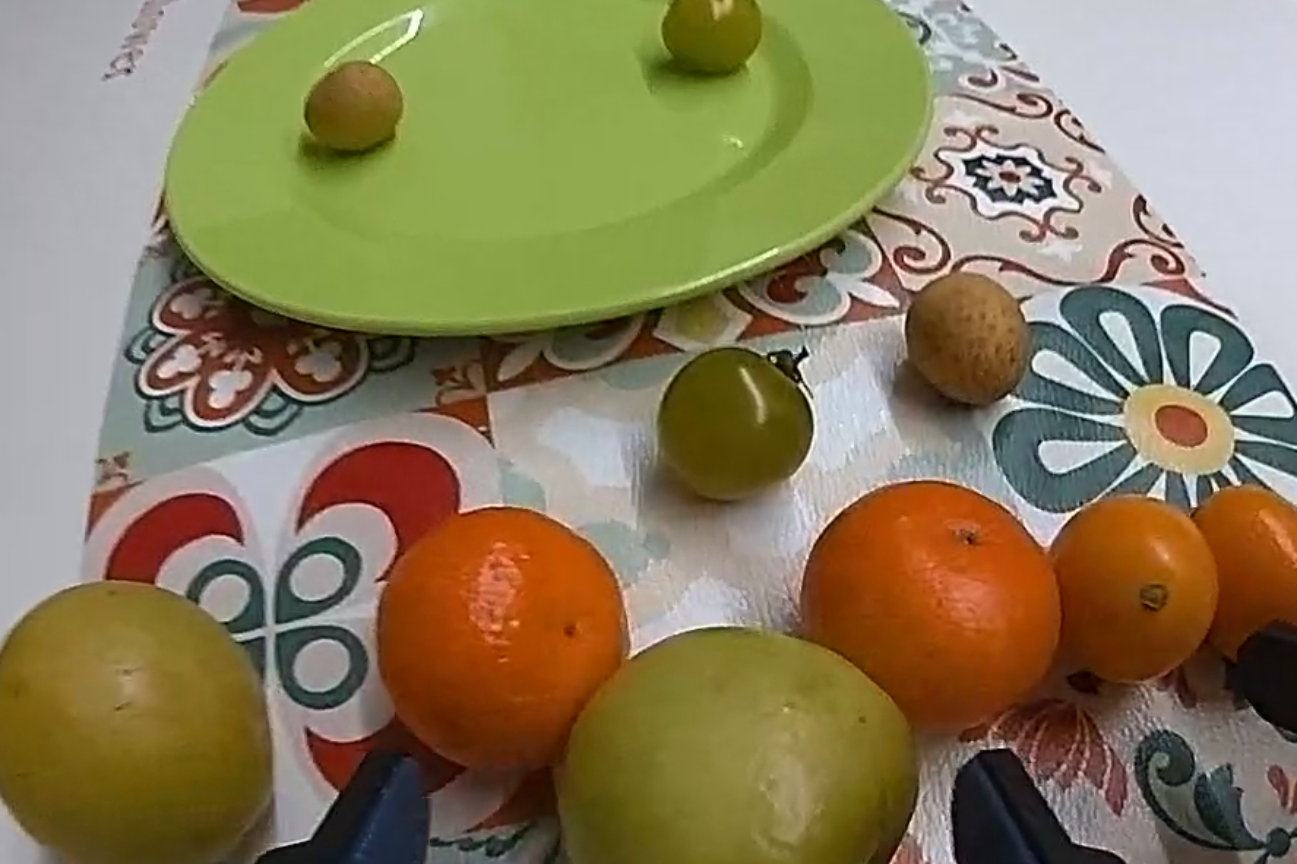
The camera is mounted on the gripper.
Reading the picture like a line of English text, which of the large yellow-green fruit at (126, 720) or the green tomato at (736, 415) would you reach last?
The green tomato.

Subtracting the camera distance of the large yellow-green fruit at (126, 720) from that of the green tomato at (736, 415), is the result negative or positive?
Positive.

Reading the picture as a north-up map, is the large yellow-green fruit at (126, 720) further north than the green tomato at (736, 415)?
No.

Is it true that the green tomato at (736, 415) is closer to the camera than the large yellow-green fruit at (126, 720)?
No.

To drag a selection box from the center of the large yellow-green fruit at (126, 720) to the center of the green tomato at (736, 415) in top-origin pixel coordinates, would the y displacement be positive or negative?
Negative.

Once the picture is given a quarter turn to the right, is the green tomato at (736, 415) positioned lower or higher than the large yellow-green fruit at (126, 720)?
Lower.

